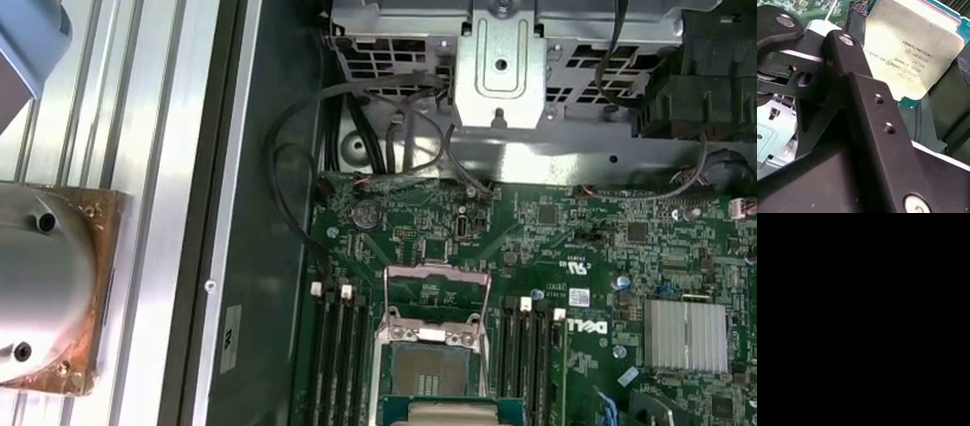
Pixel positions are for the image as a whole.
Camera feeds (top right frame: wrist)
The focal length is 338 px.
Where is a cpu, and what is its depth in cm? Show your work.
Position in the image: (913, 49)
Edges: (865, 20), (947, 68)
Size in pixels = √((947 − 865)² + (68 − 20)²) = 95 px
Actual size ≈ 4.1 cm
Depth = focal length × actual size / size in pixels = 338 × 4.1 / 95 = 14.6 cm
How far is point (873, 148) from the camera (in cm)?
7.3
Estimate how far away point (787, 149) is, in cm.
32.3
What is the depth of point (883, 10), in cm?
14.0
